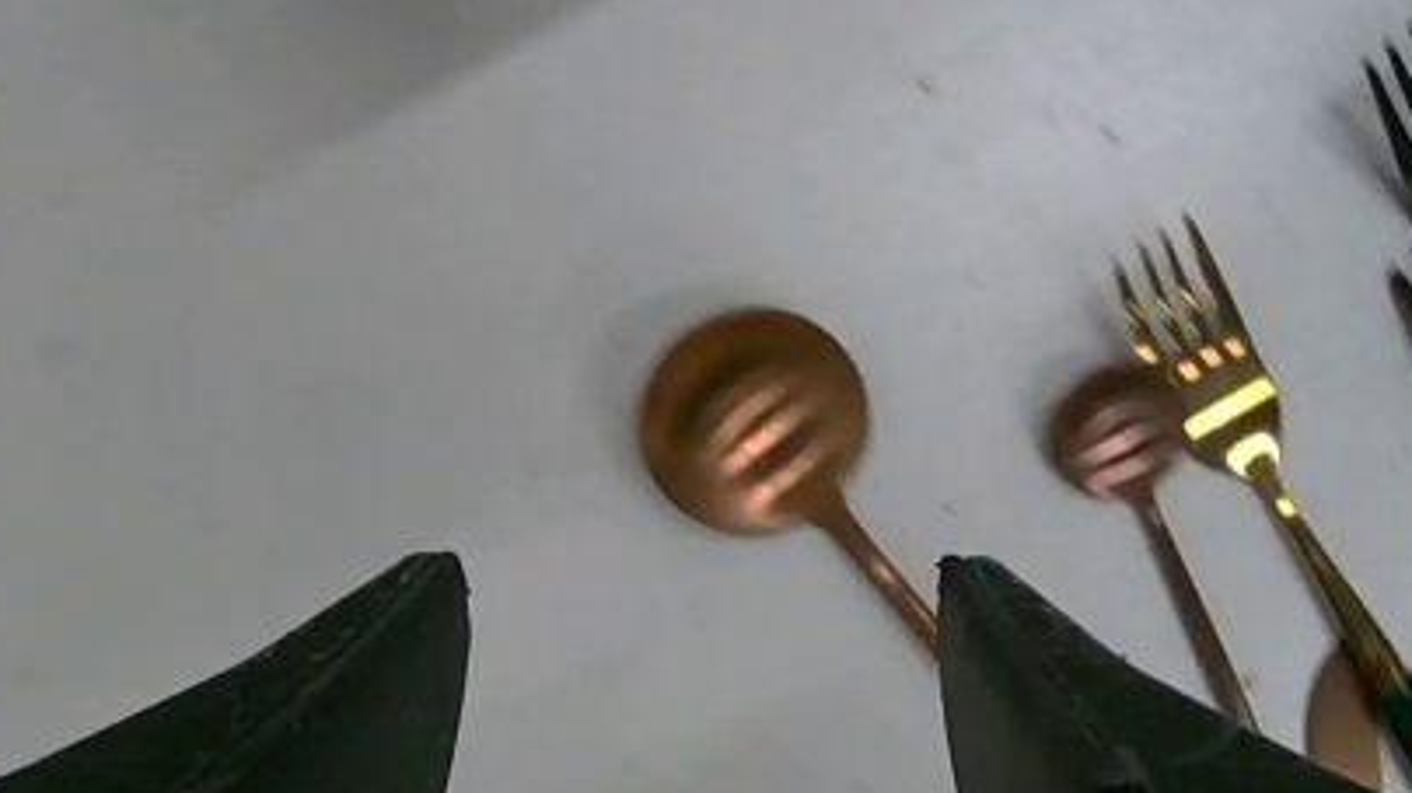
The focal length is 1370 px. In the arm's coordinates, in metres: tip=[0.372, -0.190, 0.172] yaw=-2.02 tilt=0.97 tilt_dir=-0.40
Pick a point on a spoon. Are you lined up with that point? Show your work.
Spoon: at (753, 406)
Going straight down, the gripper lands at: (777, 561)
Error right in the image: about -0.003 m
Error up in the image: about 0.032 m
Image right, in the arm's axes = (cos(yaw), sin(yaw)) = (cos(-2.02), sin(-2.02)) = (-0.434, -0.901)
Image up, in the arm's axes = (-sin(yaw), cos(yaw)) = (0.901, -0.434)
Move = error right * image right + error up * image up = -0.003 * (-0.434, -0.901) + 0.032 * (0.901, -0.434) = (0.030, -0.011) m
Target = tip + move = (0.372, -0.190) + (0.030, -0.011) = (0.402, -0.201) m
Distance to move = sqrt(0.030^2 + (-0.011)^2) = 0.032 m
Lined up (within 0.02 m)? 0.032 >= 0.02, so no
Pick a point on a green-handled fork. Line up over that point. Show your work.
Green-handled fork: at (1190, 330)
Going straight down, the gripper lands at: (777, 561)
Error right in the image: about 0.090 m
Error up in the image: about 0.048 m
Image right, in the arm's axes = (cos(yaw), sin(yaw)) = (cos(-2.02), sin(-2.02)) = (-0.434, -0.901)
Image up, in the arm's axes = (-sin(yaw), cos(yaw)) = (0.901, -0.434)
Move = error right * image right + error up * image up = 0.090 * (-0.434, -0.901) + 0.048 * (0.901, -0.434) = (0.004, -0.102) m
Target = tip + move = (0.372, -0.190) + (0.004, -0.102) = (0.376, -0.292) m
Distance to move = sqrt(0.004^2 + (-0.102)^2) = 0.102 m
Lined up before the move (within 0.02 m)? 0.102 >= 0.02, so no
